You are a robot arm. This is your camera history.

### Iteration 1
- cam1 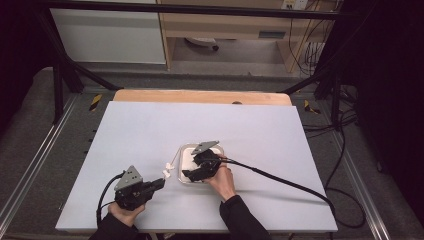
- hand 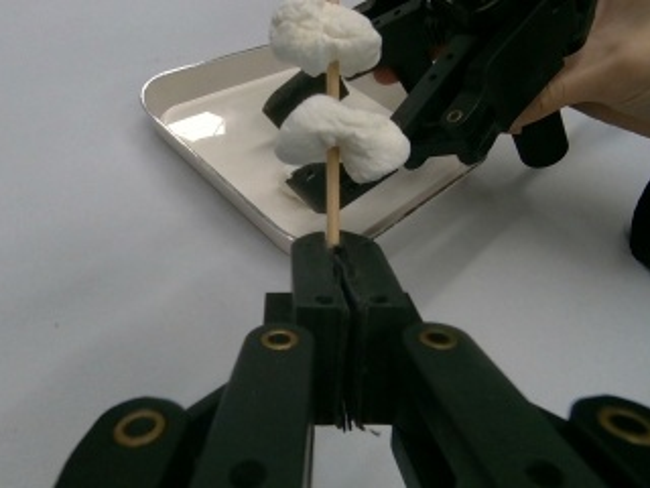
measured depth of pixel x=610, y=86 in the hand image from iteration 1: 0.186 meters
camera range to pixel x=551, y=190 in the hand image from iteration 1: 0.270 meters

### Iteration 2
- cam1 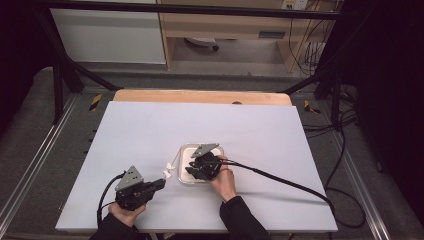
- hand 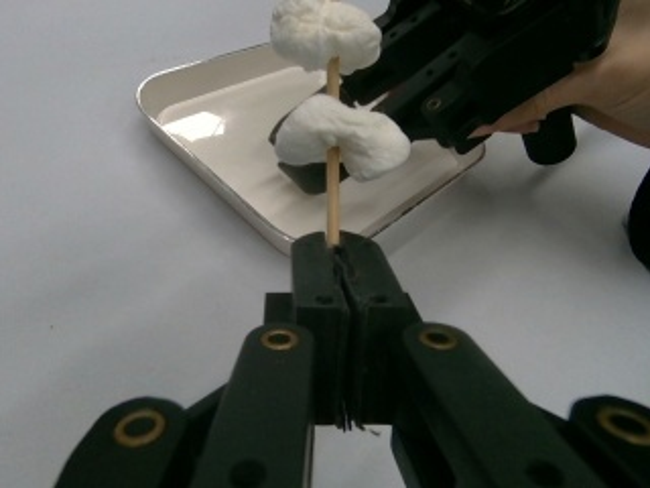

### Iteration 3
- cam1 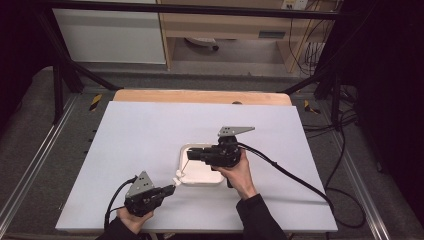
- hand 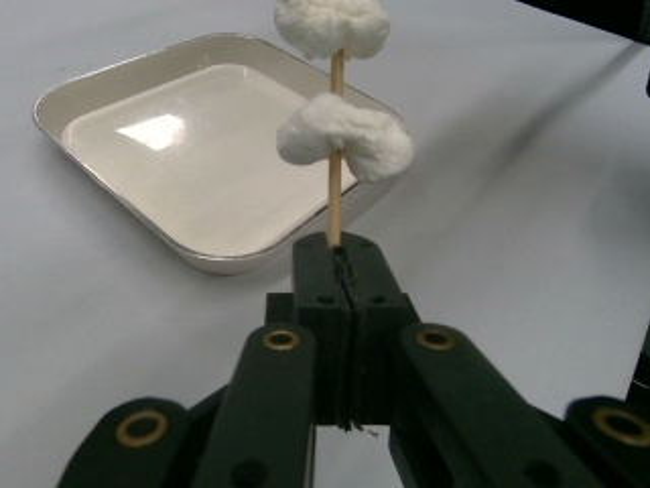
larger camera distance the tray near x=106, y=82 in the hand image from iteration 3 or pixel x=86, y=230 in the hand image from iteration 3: The tray near x=106, y=82 in the hand image from iteration 3
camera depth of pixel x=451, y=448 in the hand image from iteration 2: 0.055 meters
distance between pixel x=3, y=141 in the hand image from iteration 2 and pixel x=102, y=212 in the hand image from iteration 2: 0.072 meters
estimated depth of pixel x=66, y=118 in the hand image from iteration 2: 0.221 meters
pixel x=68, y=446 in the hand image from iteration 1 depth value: 0.124 meters
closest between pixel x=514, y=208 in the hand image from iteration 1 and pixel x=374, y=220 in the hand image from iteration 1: Pixel x=374, y=220 in the hand image from iteration 1
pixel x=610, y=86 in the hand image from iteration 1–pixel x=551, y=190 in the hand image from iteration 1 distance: 0.091 meters
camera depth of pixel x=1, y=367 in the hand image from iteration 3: 0.137 meters
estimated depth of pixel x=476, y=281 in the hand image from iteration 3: 0.202 meters
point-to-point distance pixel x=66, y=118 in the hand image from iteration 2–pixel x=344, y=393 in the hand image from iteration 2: 0.219 meters
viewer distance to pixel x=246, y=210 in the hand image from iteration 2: 0.184 meters
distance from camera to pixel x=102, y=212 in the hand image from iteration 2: 0.185 meters
